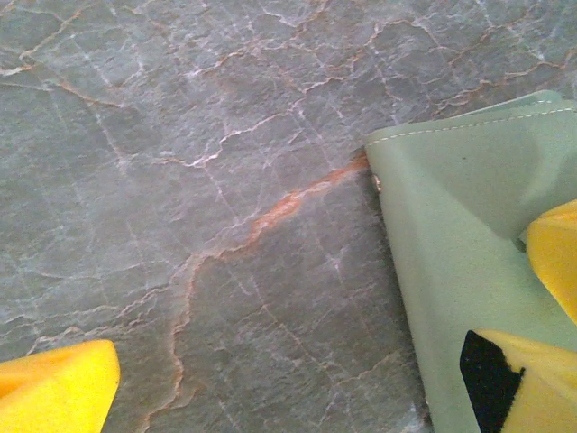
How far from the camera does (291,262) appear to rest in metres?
0.12

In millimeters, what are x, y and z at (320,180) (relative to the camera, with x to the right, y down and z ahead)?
(13, -13, 124)

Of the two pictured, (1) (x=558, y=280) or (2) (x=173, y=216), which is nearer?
(1) (x=558, y=280)

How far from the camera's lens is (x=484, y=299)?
10.8cm

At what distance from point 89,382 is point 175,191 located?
0.06 m

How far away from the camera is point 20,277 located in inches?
4.46

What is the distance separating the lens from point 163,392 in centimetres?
11.3

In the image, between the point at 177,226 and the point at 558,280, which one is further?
the point at 177,226

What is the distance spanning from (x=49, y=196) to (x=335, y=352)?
0.356ft

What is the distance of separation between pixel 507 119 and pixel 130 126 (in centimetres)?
12.5

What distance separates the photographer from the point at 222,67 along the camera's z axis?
125mm

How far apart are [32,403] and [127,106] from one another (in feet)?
0.30

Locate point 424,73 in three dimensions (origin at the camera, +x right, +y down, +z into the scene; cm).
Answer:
(5.2, -5.3, 13.1)

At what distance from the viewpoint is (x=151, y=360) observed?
0.373ft

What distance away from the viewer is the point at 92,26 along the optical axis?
0.12 metres

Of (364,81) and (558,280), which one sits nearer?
(558,280)

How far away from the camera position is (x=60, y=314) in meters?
0.11
